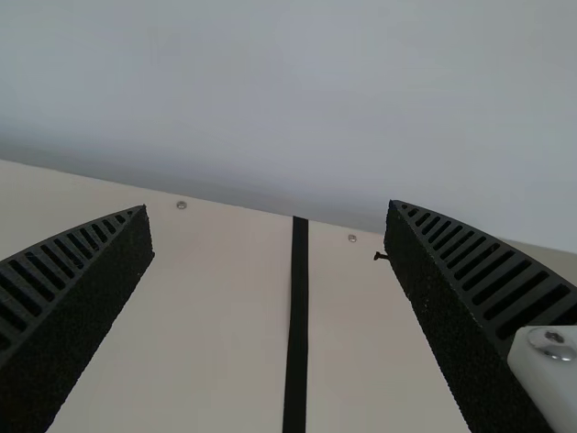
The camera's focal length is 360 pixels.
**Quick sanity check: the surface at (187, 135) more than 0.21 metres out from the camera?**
yes

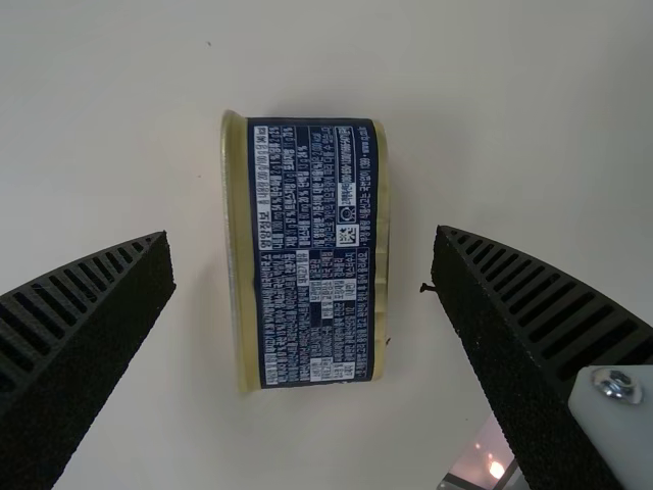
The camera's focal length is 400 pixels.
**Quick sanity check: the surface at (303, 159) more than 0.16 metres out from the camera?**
no

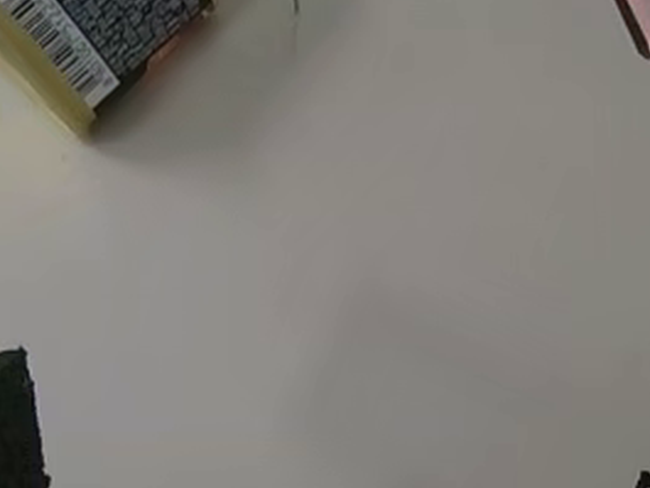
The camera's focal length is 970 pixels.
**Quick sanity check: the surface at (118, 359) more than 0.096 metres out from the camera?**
yes

